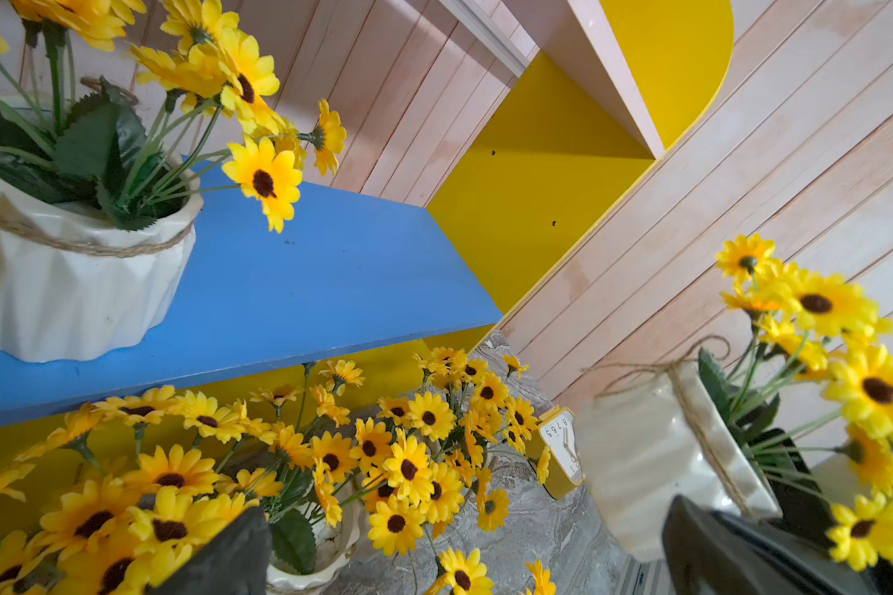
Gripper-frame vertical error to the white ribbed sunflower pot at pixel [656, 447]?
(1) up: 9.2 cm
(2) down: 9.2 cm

2

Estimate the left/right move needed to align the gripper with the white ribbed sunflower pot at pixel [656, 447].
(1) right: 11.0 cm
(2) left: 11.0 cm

1

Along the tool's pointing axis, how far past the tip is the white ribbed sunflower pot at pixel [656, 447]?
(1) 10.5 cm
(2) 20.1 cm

1

